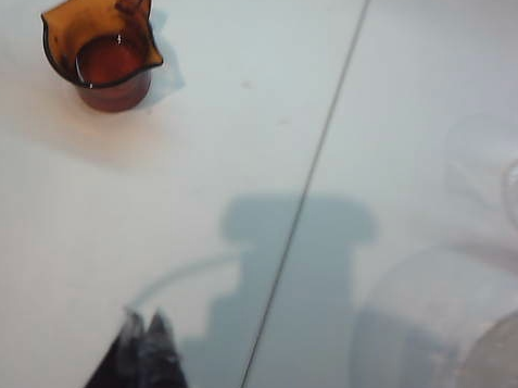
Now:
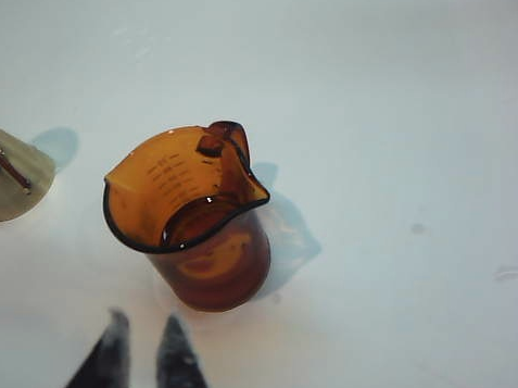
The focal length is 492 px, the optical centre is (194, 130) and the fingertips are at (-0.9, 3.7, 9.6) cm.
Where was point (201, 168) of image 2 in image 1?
[114, 18]
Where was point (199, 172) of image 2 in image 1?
[112, 20]
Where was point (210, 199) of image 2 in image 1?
[115, 38]
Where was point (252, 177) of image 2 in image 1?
[152, 40]
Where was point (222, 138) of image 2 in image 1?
[135, 6]
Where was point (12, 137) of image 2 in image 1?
out of view
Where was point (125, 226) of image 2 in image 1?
[56, 56]
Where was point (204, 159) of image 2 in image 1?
[118, 13]
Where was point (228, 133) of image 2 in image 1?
[139, 2]
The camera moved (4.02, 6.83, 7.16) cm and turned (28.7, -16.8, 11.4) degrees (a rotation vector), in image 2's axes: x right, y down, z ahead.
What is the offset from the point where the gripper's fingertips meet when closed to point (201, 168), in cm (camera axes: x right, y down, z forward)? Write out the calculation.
In image 1: (114, 18)
Lens distortion: small
With the camera's turn undone = (114, 18) rotated by (-28.7, 16.8, -11.4) degrees = (266, 274)
Parallax in y = 274 − 168 = 106 px
Pixels from centre = 274 − 130 = 144 px
Depth = (focal length × move down − pixels from centre × move ahead) / parallax = (492 × 6.83 − 144 × 7.16) / 106 = (3360.36 − 1031.04) / 106 = 2329.32 / 106 = 22.0 cm
Right of the camera = (x − centre x) × depth / focal length = (201 − 194) × 22.0 / 492 = 0.3 cm
Down from the camera = (y − centre y) × depth / focal length = (168 − 130) × 22.0 / 492 = 1.7 cm
Offset = (right, down, depth) − fingertips = (0.3, 1.7, 22.0) − (-0.9, 3.7, 9.6) = (1.2, -2.0, 12.4) cm
Would the fingertips close on that exact spot? no
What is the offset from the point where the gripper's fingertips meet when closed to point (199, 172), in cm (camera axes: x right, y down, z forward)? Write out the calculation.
In image 1: (112, 20)
Lens distortion: small
With the camera's turn undone = (112, 20) rotated by (-28.7, 16.8, -11.4) degrees = (264, 276)
Parallax in y = 276 − 172 = 104 px
Pixels from centre = 276 − 130 = 146 px
Depth = (focal length × move down − pixels from centre × move ahead) / parallax = (492 × 6.83 − 146 × 7.16) / 104 = (3360.36 − 1045.36) / 104 = 2315 / 104 = 22.3 cm
Right of the camera = (x − centre x) × depth / focal length = (199 − 194) × 22.3 / 492 = 0.2 cm
Down from the camera = (y − centre y) × depth / focal length = (172 − 130) × 22.3 / 492 = 1.9 cm
Offset = (right, down, depth) − fingertips = (0.2, 1.9, 22.3) − (-0.9, 3.7, 9.6) = (1.1, -1.8, 12.7) cm
Would the fingertips close on that exact spot? no
